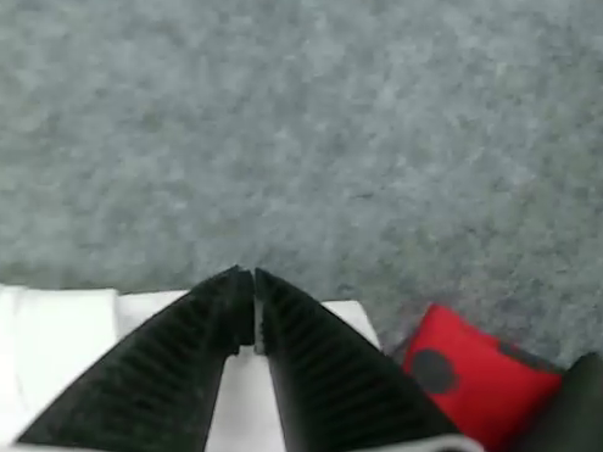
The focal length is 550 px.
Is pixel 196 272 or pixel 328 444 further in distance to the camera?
pixel 196 272

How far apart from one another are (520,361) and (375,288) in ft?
0.116

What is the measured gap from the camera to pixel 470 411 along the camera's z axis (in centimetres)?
12.2

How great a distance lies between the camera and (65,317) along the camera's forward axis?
0.117m

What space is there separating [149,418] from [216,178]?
5.3cm

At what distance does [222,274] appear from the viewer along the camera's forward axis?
125mm

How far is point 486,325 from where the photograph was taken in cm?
13.4

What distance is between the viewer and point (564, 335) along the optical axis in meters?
0.137

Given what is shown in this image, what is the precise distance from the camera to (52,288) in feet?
0.396

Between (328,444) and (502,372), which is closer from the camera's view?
(328,444)

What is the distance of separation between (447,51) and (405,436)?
84 millimetres

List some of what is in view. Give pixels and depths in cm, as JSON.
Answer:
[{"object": "black shirt", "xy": [601, 437], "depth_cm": 11.6}, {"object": "red shirt", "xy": [464, 370], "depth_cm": 12.2}]

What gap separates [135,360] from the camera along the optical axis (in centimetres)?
9.9

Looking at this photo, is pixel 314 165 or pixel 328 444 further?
pixel 314 165

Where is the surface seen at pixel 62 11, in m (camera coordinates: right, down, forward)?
(-0.050, -0.045, 0.114)

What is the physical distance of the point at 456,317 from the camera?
0.128 metres

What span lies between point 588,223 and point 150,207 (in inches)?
4.03

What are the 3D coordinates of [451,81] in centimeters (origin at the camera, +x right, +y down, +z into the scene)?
(3.4, -3.3, 12.7)
